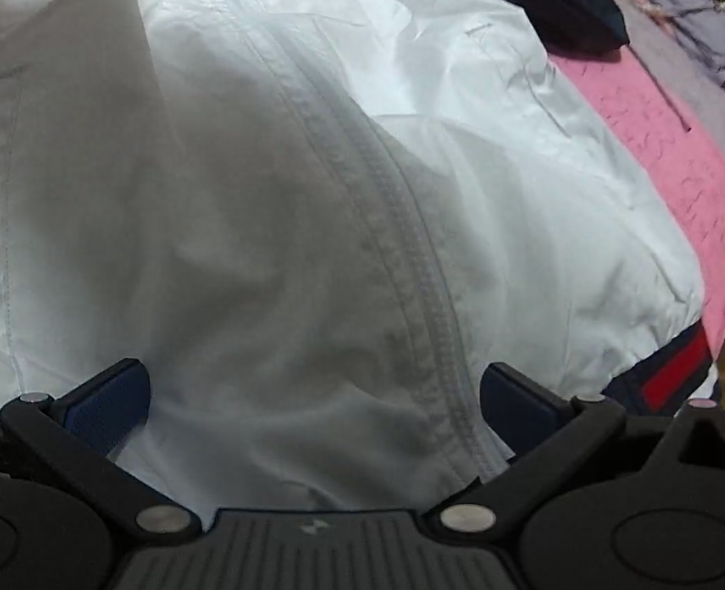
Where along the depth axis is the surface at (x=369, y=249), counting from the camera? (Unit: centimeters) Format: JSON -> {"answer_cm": 15.7}
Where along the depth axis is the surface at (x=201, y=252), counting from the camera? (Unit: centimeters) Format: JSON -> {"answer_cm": 14.5}
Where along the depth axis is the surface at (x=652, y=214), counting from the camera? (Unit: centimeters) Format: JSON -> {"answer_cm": 23.2}
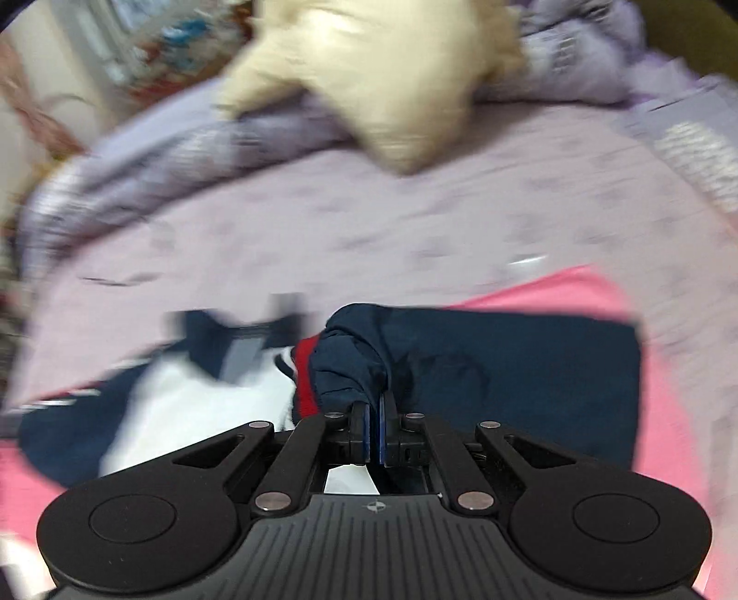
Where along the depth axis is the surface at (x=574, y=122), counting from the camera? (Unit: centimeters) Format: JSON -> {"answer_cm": 43.0}
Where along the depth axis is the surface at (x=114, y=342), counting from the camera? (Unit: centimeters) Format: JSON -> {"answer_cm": 44.4}
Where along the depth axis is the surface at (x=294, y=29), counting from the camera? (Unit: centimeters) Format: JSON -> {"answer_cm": 37.8}
